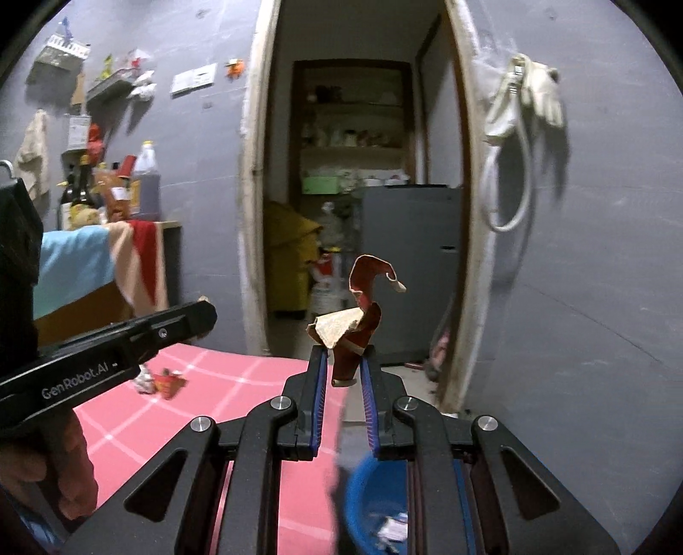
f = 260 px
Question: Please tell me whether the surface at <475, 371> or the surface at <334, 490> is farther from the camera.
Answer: The surface at <475, 371>

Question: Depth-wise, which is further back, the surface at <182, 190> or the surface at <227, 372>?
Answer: The surface at <182, 190>

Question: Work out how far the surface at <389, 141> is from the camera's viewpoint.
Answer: Roughly 177.7 cm

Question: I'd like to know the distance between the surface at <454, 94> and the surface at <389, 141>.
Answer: Roughly 79.1 cm

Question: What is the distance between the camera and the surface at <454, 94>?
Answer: Roughly 102.5 cm

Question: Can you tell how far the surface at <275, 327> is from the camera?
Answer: Roughly 168.1 cm

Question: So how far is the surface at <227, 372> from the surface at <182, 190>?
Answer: Roughly 61.0 cm

